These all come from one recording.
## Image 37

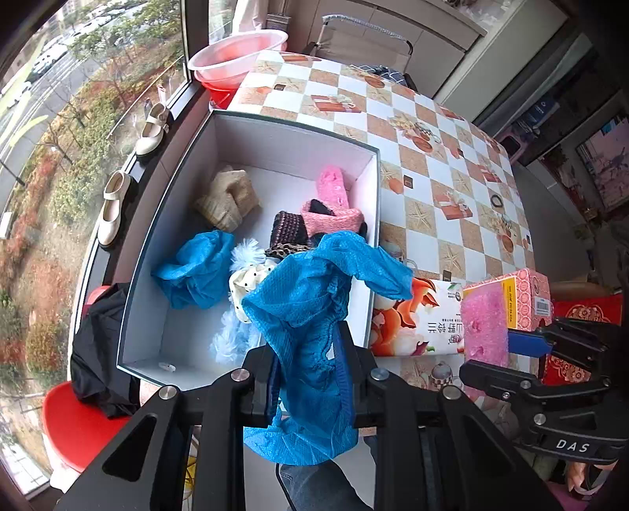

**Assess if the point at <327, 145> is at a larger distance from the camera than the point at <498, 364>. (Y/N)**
Y

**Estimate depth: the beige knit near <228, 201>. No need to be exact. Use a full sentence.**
The z-distance from the camera to the beige knit near <228, 201> is 10 in.

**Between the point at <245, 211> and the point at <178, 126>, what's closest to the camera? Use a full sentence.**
Of the point at <245, 211> and the point at <178, 126>, the camera is closer to the point at <245, 211>.

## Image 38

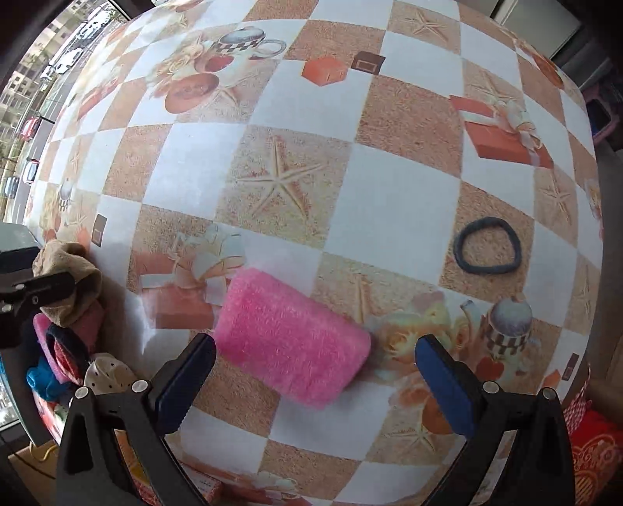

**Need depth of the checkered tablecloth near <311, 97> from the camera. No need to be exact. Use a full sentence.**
The distance from the camera to the checkered tablecloth near <311, 97> is 5 in.

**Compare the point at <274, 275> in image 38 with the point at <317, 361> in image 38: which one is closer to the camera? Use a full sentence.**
Depth-wise, of the point at <274, 275> in image 38 and the point at <317, 361> in image 38, the nearer is the point at <317, 361> in image 38.

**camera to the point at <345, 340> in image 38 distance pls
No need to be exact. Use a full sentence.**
The point at <345, 340> in image 38 lies at roughly 4 in from the camera.

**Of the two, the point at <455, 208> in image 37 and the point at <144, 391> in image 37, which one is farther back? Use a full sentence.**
Of the point at <455, 208> in image 37 and the point at <144, 391> in image 37, the camera is farther from the point at <455, 208> in image 37.

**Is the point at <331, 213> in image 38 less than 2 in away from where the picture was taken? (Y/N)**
N

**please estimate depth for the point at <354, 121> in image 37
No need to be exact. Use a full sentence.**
The point at <354, 121> in image 37 lies at roughly 15 in from the camera.

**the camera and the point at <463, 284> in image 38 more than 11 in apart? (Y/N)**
N

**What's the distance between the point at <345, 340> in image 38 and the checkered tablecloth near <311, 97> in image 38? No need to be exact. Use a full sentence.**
From the point at <345, 340> in image 38 to the checkered tablecloth near <311, 97> in image 38 it is 6 in.

